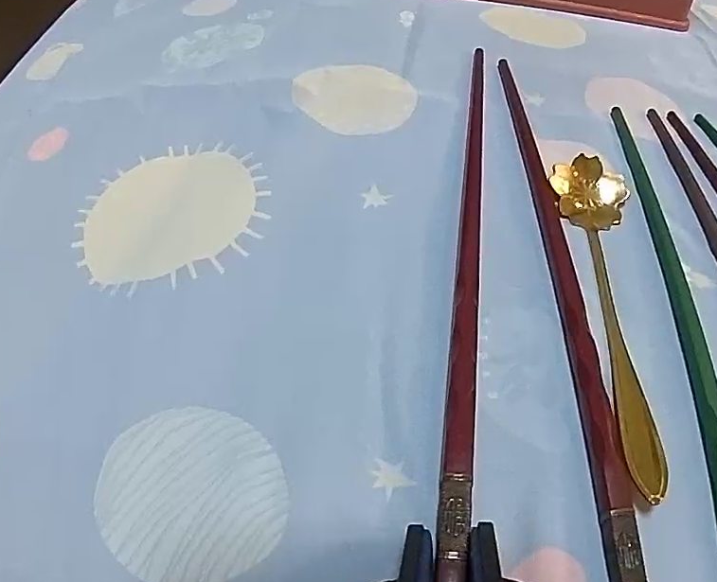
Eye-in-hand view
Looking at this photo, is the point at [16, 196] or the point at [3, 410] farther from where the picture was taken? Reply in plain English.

The point at [16, 196], it's more distant.

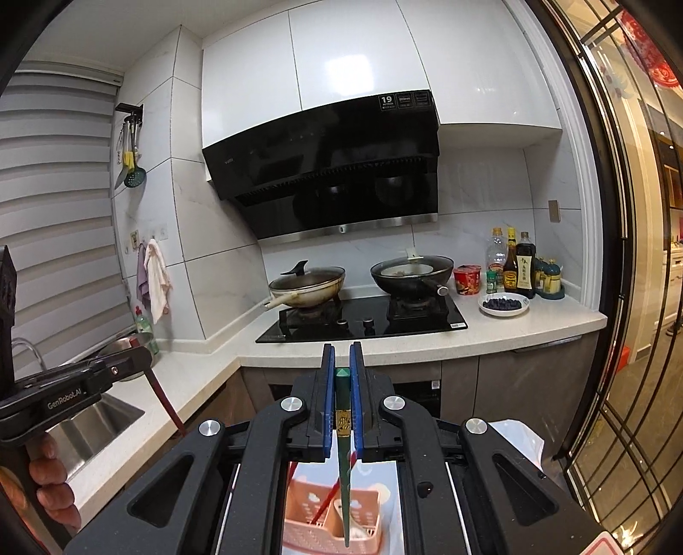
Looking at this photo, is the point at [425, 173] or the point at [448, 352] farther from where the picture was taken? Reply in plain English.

The point at [425, 173], it's more distant.

